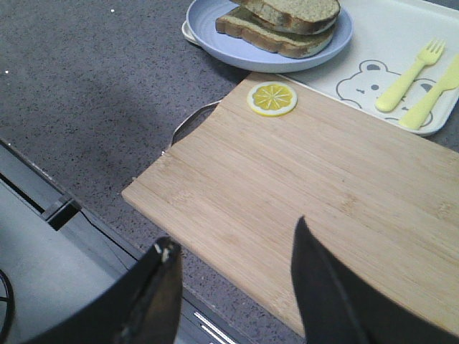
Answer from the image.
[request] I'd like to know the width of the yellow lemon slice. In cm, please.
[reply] 5.9
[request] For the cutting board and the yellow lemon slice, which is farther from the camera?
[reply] yellow lemon slice
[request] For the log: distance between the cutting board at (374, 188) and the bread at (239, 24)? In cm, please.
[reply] 28.0
